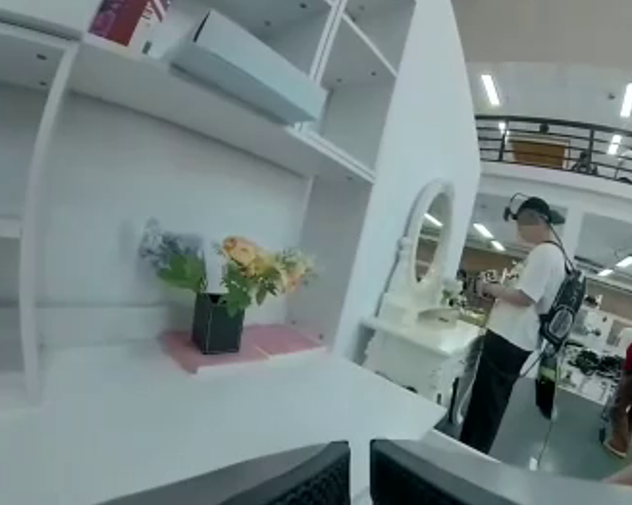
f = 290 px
**Checking: how far is the spot at (496, 394) from my camera right now, in m? Leave out the unit.**
1.25

**Checking: how far is the spot at (212, 66) from my camera right now, in m? Leave out the unit.**
0.39

**Checking: how far is the spot at (534, 93) from my camera right now, in m? Leave out the unit.**
3.66

**Checking: how far is the spot at (108, 320) from my camera right now, in m? Leave out the unit.**
0.56

**Checking: how far is the spot at (474, 147) from my camera right now, in m? Leave out the unit.**
2.06

**Checking: how far is the spot at (274, 347) from my camera right now, in m? Leave out the unit.**
0.73

